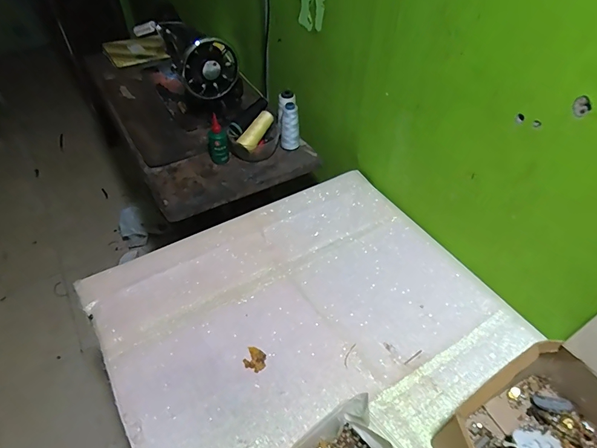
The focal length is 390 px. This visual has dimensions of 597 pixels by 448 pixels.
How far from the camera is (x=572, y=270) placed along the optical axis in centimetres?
54.2

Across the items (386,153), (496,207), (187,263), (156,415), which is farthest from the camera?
(386,153)

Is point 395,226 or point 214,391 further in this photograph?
point 395,226

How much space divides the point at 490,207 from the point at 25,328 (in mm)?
1541

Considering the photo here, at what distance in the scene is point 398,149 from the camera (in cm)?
76.9

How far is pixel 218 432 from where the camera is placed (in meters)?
0.519

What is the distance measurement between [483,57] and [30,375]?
4.988ft

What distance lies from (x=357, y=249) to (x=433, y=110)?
0.276 metres

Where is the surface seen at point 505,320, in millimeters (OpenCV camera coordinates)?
(336, 156, 637)

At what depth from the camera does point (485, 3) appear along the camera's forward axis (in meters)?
0.508

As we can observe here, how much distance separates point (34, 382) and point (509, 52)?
60.31 inches

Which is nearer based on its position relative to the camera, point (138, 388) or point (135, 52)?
point (138, 388)

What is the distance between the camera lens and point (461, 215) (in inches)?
26.87

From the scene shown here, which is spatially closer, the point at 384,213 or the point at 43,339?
the point at 384,213

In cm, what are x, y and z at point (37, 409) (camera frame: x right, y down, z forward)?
(-80.3, 56.9, 119.2)

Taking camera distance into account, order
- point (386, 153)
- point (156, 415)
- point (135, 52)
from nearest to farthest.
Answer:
point (156, 415)
point (386, 153)
point (135, 52)

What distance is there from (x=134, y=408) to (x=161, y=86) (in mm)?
850

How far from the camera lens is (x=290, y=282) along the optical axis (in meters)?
0.694

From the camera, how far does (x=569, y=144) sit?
19.12 inches

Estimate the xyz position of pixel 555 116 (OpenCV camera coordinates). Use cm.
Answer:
(31.6, -13.2, 48.5)

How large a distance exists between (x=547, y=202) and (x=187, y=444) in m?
0.581

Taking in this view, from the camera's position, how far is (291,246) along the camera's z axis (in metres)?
0.738

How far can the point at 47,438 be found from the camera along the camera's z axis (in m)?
1.132
